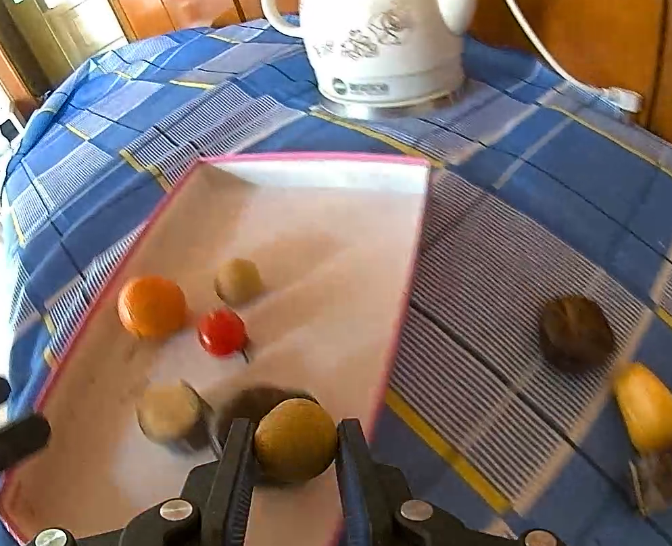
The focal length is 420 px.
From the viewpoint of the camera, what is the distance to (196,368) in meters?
0.224

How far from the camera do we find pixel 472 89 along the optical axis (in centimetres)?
38.0

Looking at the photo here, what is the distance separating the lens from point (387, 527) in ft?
0.230

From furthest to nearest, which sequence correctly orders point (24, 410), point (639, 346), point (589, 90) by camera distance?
point (589, 90) > point (24, 410) > point (639, 346)

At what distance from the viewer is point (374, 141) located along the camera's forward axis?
341 mm

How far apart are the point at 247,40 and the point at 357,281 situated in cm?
59.9

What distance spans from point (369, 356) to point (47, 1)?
457.9 cm

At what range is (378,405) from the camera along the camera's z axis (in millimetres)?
167

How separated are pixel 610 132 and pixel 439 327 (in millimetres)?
275

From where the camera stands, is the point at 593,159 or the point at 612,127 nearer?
the point at 593,159

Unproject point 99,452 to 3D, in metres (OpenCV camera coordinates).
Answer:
(-0.138, 0.103, 0.197)

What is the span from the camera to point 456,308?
0.735ft

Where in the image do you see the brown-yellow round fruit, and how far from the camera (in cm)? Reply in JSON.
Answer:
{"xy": [295, 441], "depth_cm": 10.0}

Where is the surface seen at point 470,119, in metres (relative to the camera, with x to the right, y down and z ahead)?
(0.123, -0.140, 0.344)

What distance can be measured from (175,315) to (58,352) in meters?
0.107

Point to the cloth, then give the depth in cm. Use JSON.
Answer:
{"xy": [608, 226], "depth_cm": 24.4}

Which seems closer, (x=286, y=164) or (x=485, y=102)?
(x=286, y=164)

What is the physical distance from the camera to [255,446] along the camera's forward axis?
0.338 feet

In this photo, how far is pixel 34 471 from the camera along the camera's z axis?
0.597 feet

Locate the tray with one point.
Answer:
(393, 320)

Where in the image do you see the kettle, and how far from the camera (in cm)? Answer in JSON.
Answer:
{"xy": [375, 30], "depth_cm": 30.0}
